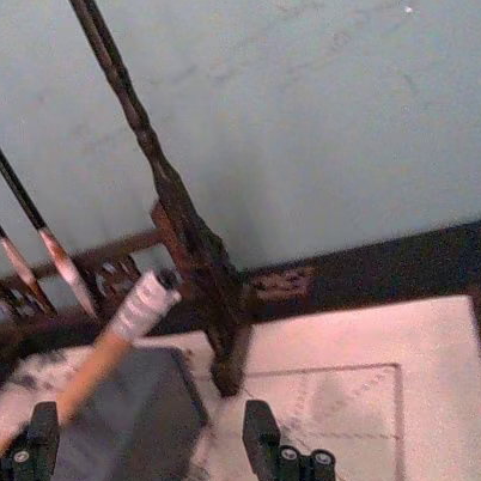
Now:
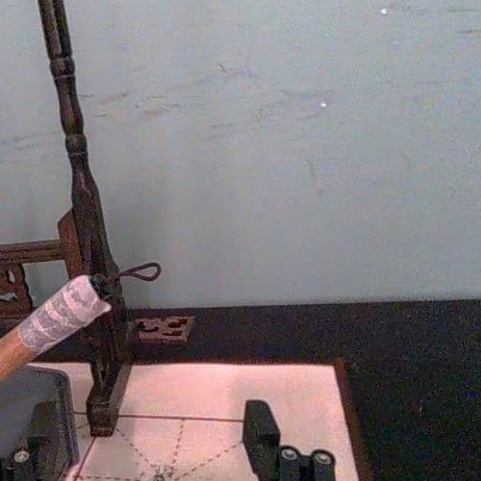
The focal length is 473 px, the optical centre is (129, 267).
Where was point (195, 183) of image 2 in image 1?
[284, 133]
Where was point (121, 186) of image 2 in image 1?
[212, 155]
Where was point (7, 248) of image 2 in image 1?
[114, 243]
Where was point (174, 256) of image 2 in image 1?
[280, 211]
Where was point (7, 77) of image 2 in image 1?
[85, 84]
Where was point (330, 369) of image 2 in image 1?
[465, 299]
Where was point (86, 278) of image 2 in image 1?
[153, 274]
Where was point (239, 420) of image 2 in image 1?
[363, 366]
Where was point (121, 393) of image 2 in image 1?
[242, 354]
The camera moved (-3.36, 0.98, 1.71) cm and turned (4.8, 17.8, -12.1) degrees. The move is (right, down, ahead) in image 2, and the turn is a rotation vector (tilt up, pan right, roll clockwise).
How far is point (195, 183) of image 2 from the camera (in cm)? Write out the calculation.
In image 1: (284, 133)
Lens distortion: small
Without the rotation = (284, 133) rotated by (-4.8, -17.8, 12.1) degrees = (150, 199)
Disparity in x = 150 - 195 = -45 px
Pixels from centre = 150 - 129 = 21 px
Depth = (focal length * move right - pixels from centre * move ahead) / disparity = (473 * (-3.36) - 21 * 1.71) / (-45) = (-1589.28 - 35.91) / (-45) = -1625.19 / (-45) = 36.1 cm
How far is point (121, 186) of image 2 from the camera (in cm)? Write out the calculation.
In image 1: (212, 155)
Lens distortion: small
Without the rotation = (212, 155) rotated by (-4.8, -17.8, 12.1) degrees = (82, 201)
Disparity in x = 82 - 121 = -39 px
Pixels from centre = 82 - 129 = -47 px
Depth = (focal length * move right - pixels from centre * move ahead) / disparity = (473 * (-3.36) - (-47) * 1.71) / (-39) = (-1589.28 - (-80.37)) / (-39) = -1508.91 / (-39) = 38.7 cm
